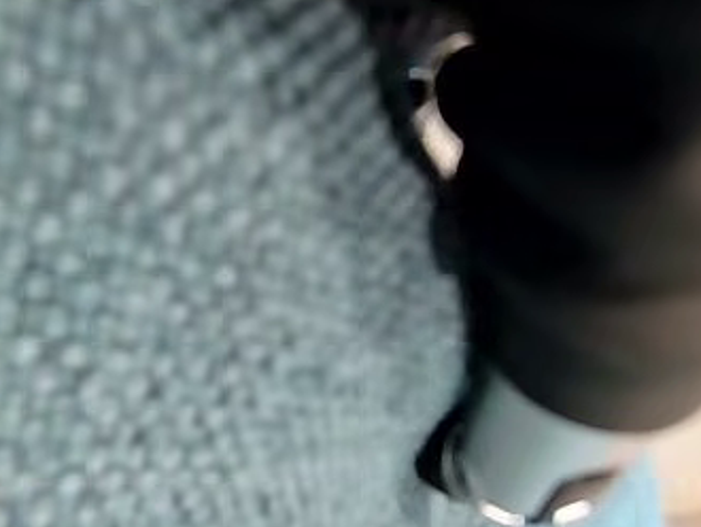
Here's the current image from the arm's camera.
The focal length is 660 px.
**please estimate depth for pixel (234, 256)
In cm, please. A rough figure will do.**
6 cm

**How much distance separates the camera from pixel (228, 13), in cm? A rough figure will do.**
6 cm

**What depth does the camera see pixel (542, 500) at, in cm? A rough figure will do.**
9 cm

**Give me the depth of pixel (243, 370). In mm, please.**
67 mm

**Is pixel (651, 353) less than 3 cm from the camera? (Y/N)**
N

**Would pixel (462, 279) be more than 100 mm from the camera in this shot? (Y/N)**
N

